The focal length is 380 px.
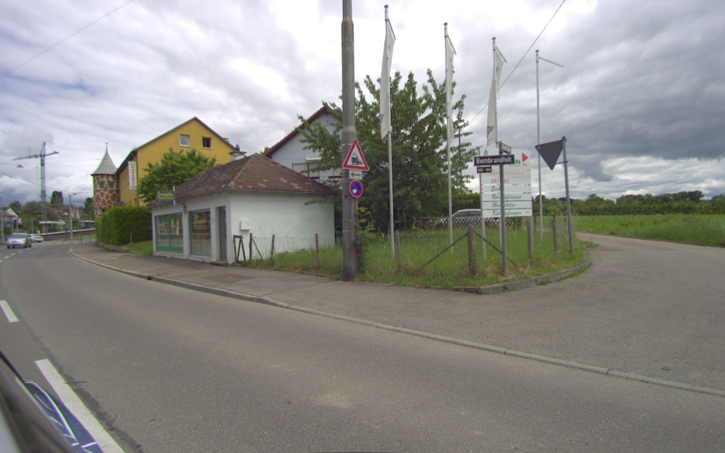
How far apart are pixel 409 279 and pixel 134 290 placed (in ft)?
23.7

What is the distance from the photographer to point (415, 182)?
624 inches

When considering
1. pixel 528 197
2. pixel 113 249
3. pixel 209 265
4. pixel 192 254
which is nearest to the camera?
pixel 528 197

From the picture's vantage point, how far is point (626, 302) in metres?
5.98

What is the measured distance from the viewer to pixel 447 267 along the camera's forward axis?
8075 millimetres

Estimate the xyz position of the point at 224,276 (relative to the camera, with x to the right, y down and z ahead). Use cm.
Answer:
(-385, 144, 1092)

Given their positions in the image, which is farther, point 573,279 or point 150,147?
point 150,147

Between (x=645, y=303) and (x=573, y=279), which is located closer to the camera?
(x=645, y=303)

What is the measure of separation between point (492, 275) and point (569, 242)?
504 centimetres

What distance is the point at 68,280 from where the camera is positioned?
12.2 metres

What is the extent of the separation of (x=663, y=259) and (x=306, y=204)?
11594 millimetres

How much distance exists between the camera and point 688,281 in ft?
23.7

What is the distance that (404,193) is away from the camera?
14.5 metres

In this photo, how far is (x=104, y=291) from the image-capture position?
9.75 meters

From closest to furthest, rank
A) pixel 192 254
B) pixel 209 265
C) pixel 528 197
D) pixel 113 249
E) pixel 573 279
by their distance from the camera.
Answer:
pixel 573 279 < pixel 528 197 < pixel 209 265 < pixel 192 254 < pixel 113 249

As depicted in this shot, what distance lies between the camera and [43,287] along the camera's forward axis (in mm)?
10709

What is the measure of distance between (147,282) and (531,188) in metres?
11.4

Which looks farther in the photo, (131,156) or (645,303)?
(131,156)

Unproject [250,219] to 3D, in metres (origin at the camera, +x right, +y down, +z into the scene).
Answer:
(-3.95, -0.20, 14.00)

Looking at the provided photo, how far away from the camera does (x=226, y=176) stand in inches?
620

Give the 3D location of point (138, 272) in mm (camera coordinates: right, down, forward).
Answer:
(-7751, 1635, 13361)

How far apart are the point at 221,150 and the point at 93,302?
32595mm

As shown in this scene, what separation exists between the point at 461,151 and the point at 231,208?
1035cm
